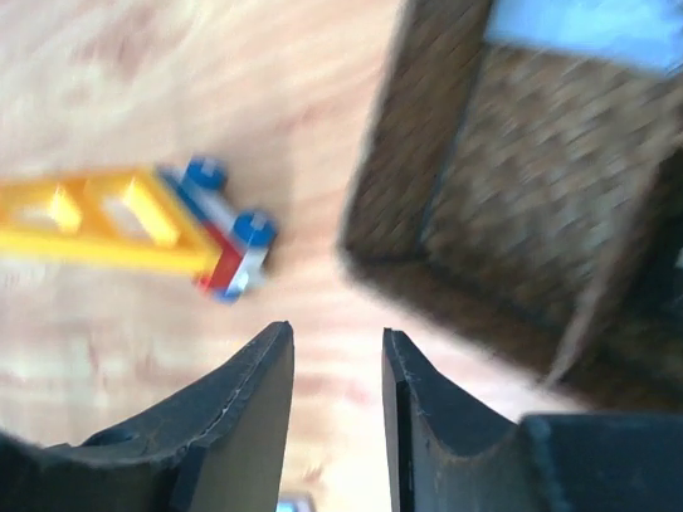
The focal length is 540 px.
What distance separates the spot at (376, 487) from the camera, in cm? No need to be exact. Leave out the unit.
33
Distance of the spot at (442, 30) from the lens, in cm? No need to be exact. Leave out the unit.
24
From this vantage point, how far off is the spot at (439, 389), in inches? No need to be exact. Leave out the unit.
4
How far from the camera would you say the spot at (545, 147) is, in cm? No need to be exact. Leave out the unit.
26
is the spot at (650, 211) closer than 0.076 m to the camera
No.
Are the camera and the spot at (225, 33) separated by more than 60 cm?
No.
